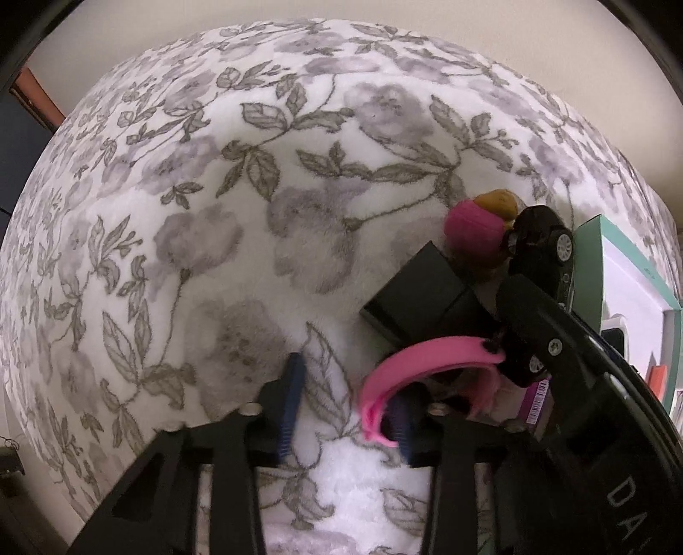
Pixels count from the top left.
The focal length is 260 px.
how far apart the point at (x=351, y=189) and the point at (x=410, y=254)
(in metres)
0.051 metres

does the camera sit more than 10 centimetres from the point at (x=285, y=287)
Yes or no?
Yes

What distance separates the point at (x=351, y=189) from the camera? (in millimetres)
144 millimetres

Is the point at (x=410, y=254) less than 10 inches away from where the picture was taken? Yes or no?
Yes

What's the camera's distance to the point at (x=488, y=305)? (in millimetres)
130 millimetres

